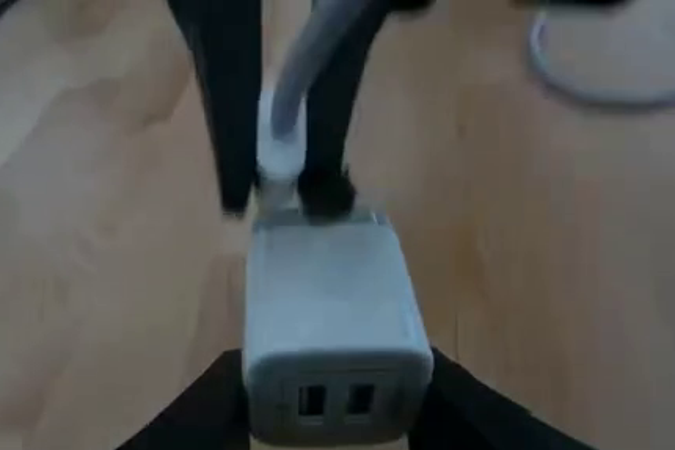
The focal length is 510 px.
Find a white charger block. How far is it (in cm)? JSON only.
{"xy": [338, 358], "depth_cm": 7.5}
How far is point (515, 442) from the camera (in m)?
0.065
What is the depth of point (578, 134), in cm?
18.0
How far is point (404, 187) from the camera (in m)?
0.181
